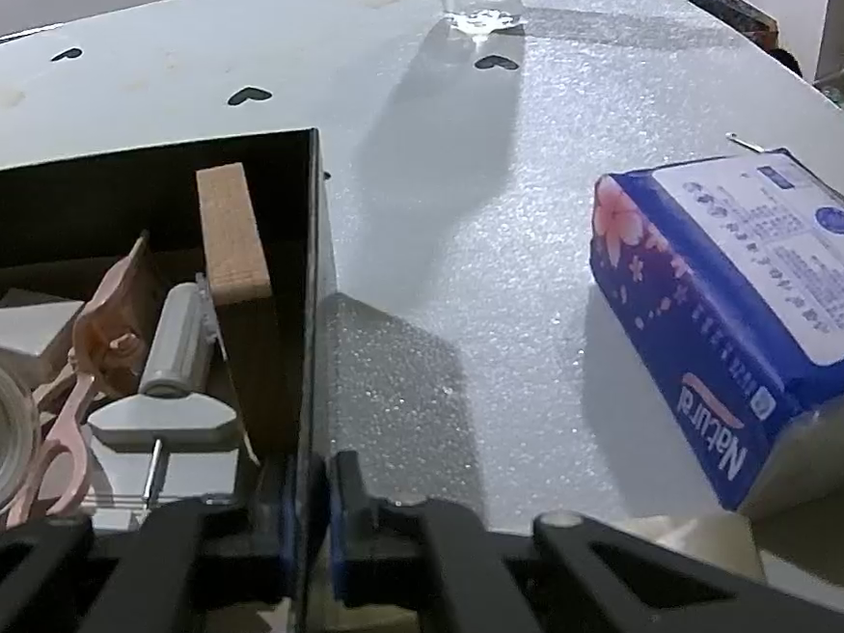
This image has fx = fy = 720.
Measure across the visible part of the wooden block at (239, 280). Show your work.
Physical size ≈ 8.8 cm
Opposite edges: (215, 168), (277, 455)
Size in pixels = √((277 - 215)² + (455 - 168)²) = 294 px
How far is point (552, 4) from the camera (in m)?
0.516
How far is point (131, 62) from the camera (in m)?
0.514
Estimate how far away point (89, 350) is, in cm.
21.9
